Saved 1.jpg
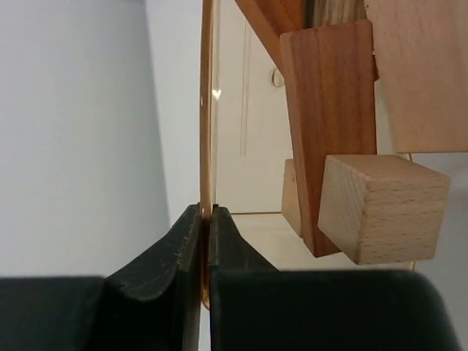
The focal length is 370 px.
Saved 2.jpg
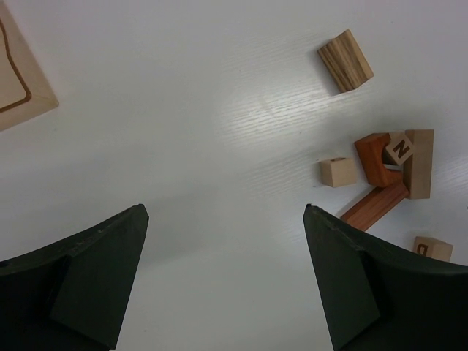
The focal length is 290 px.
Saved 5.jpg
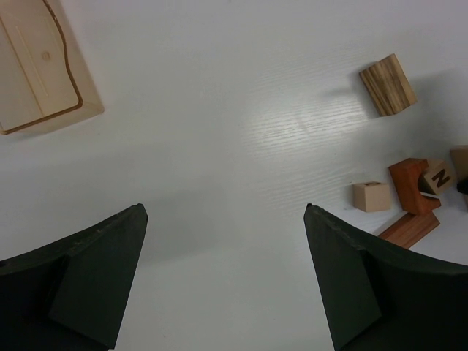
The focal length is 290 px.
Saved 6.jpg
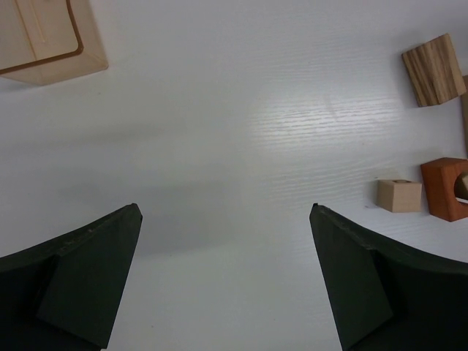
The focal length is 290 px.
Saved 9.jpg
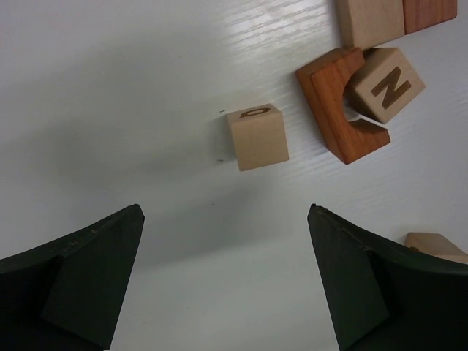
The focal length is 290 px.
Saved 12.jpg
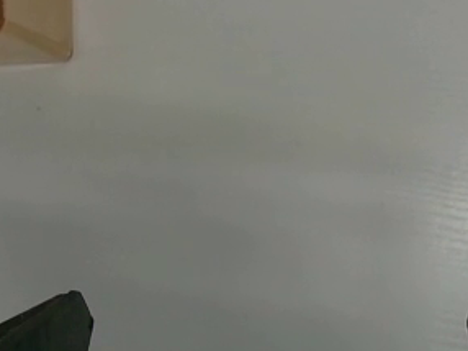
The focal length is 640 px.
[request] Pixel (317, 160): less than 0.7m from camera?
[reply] yes
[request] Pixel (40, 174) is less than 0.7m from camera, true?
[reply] yes
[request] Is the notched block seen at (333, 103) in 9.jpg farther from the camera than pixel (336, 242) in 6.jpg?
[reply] yes
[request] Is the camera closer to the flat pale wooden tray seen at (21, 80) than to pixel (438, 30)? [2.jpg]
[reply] yes
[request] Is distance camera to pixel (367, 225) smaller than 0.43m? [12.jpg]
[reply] yes
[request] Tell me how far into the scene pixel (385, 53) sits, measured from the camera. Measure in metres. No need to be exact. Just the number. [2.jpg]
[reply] 0.35
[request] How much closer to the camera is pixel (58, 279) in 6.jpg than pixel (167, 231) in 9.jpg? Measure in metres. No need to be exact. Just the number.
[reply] 0.13
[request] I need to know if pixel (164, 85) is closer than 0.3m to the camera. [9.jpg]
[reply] yes
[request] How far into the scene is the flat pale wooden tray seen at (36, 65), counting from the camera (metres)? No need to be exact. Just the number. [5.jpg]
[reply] 0.31
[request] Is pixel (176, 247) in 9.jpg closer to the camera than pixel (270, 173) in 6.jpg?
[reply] yes
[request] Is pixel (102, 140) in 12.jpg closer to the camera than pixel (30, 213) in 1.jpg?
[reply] yes
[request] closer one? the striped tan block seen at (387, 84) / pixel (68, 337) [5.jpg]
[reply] pixel (68, 337)
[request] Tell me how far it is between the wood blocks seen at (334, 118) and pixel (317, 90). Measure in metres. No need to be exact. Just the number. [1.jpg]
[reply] 0.01
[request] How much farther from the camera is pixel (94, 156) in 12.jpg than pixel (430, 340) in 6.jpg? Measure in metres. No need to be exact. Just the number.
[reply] 0.23
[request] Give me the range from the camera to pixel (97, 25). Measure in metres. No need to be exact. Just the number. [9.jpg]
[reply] 0.16
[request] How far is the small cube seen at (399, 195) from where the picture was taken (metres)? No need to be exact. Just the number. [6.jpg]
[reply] 0.28
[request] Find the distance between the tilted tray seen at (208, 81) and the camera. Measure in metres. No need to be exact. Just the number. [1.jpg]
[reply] 0.16
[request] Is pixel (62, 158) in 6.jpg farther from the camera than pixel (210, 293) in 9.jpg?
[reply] yes
